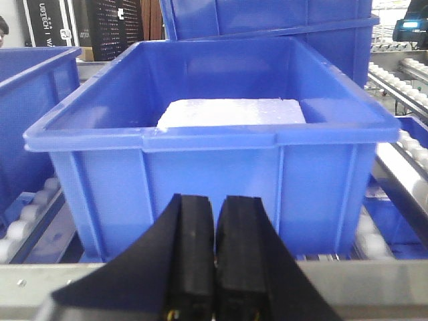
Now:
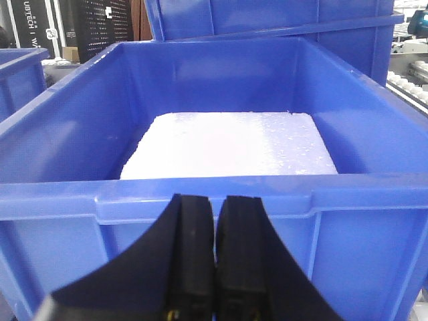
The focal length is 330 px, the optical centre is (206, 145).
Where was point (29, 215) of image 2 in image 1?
[101, 146]
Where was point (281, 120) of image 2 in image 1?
[273, 104]
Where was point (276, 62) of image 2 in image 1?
[271, 58]
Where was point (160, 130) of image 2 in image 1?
[175, 111]
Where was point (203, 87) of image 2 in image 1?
[210, 79]
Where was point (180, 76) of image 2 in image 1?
[190, 70]
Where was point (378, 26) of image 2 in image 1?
[357, 27]
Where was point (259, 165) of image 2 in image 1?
hidden
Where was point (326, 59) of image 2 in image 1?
[309, 54]
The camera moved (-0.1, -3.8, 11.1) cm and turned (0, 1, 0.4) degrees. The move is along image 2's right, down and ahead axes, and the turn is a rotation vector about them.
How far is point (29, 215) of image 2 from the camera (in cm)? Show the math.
Match in image 1: (101, 146)
Lens distortion: small
Corrected for the turn = (101, 146) rotated by (0, -1, -0.4) degrees = (95, 147)
Shift in y = 147 - 215 = -68 px
Pixels from centre = 147 - 145 = 2 px
Depth = (focal length × move down - pixels from centre × move ahead) / shift = (330 × (-3.8) - 2 × 11.1) / (-68) = (-1254 - 22.2) / (-68) = -1276.2 / (-68) = 18.8 cm
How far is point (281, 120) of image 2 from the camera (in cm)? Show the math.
Match in image 1: (273, 104)
Lens distortion: small
Corrected for the turn = (273, 104) rotated by (0, -1, -0.4) degrees = (267, 104)
Shift in y = 104 - 120 = -16 px
Pixels from centre = 104 - 145 = -41 px
Depth = (focal length × move down - pixels from centre × move ahead) / shift = (330 × (-3.8) - (-41) × 11.1) / (-16) = (-1254 - (-455.1)) / (-16) = -798.9 / (-16) = 49.9 cm
